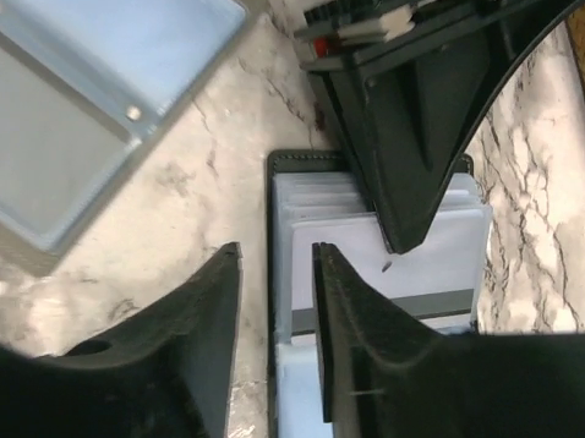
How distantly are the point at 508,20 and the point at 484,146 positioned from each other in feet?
0.30

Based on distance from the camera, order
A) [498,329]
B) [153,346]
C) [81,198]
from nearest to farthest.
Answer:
1. [153,346]
2. [81,198]
3. [498,329]

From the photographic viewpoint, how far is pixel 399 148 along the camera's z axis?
0.18 metres

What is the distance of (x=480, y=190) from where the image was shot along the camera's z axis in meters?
0.24

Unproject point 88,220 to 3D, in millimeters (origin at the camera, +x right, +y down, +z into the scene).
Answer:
(-86, 1, 203)

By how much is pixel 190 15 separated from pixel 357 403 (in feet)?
0.65

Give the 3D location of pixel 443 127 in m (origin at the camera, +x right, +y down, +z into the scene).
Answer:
(0.057, -0.035, 0.180)

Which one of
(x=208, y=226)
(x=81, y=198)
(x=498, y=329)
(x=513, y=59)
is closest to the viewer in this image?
(x=513, y=59)

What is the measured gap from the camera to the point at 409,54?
0.15m

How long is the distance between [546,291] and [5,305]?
0.26m

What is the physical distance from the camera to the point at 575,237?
0.26 meters

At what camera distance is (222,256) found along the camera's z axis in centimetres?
13.5

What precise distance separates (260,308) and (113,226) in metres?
0.07

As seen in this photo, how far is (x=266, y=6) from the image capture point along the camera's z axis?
22.2 cm

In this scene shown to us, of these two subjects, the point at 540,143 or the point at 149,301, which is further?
the point at 540,143

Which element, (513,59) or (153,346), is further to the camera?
(513,59)

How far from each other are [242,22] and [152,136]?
0.215 ft

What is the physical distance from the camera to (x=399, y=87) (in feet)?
0.56

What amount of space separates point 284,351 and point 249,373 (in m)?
0.02

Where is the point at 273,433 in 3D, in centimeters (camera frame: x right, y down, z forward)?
(-0.9, 9.7, 22.2)

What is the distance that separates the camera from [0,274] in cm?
19.9

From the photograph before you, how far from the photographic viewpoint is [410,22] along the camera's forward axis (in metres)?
0.15

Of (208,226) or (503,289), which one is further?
(503,289)
